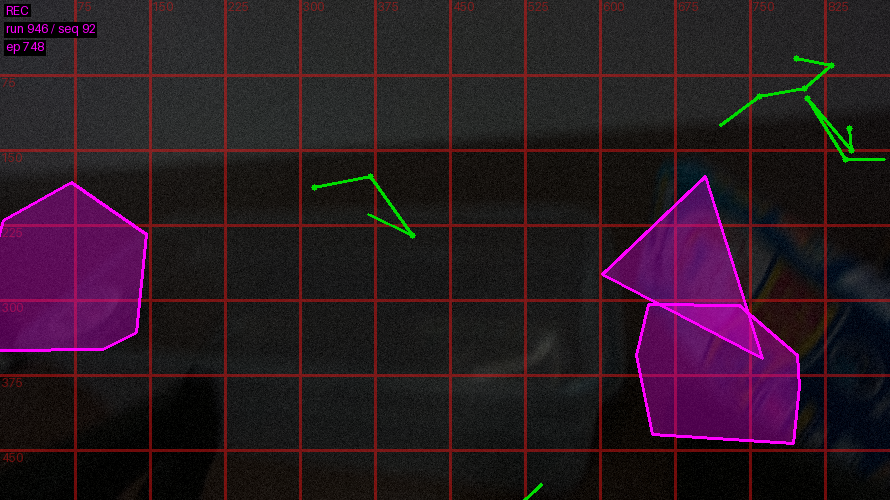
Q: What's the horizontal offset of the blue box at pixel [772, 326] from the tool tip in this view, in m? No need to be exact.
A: right: 0.16 m
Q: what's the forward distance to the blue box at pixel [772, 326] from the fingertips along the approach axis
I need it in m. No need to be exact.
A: 0.11 m
